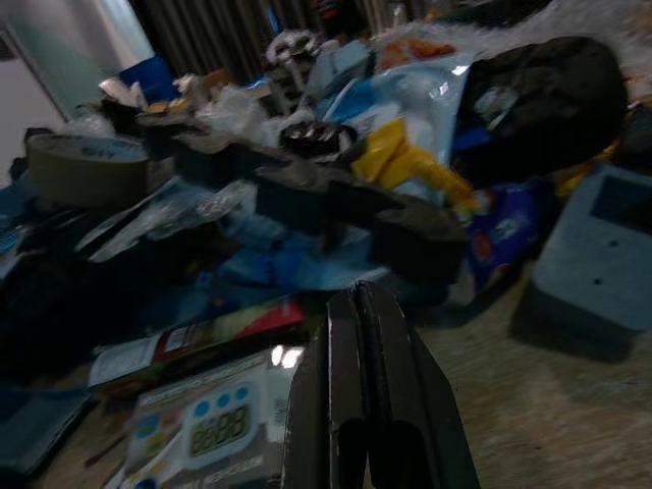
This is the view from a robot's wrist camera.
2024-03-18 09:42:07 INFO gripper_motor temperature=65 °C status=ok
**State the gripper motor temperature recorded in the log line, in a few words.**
65 °C

**Where along the depth axis is the point at (252, 447), counting from the camera? Use centimetres. Answer in JSON.**
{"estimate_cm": 17.3}

**Camera distance of the grey box near (597, 251)? Use centimetres. Answer in JSON.**
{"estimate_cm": 18.2}

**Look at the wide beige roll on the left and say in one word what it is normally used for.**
Sticking

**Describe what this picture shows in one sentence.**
A dim, blurry view past dark gripper fingers shows a cluttered pile of plastic bags, wrappers, a roll of tape and boxes on a worn surface.

